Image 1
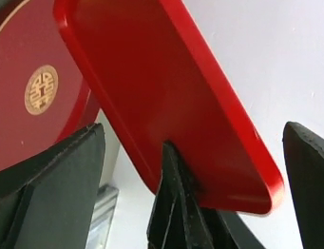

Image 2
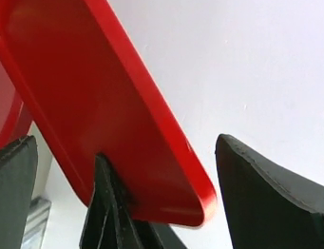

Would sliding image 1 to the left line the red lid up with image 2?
yes
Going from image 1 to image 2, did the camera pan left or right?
right
